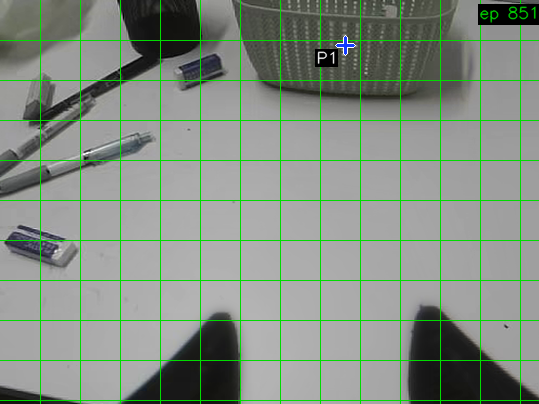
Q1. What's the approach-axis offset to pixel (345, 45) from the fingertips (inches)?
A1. 16.2 inches

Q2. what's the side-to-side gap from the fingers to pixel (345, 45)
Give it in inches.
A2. 1.0 inches to the right

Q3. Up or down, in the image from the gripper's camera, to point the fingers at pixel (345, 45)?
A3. up

